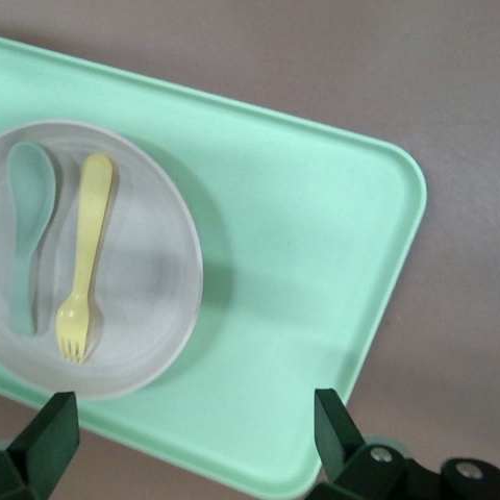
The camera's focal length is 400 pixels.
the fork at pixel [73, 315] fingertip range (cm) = 16.6
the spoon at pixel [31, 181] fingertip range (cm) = 19.7
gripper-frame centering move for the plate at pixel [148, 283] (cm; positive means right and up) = (-4.2, 2.1)
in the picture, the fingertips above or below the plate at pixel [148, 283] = below
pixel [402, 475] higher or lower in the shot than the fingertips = lower
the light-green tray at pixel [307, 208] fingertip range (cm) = 14.8
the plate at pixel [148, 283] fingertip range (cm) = 14.1
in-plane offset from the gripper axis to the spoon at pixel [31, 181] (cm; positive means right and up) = (-12.0, 9.4)
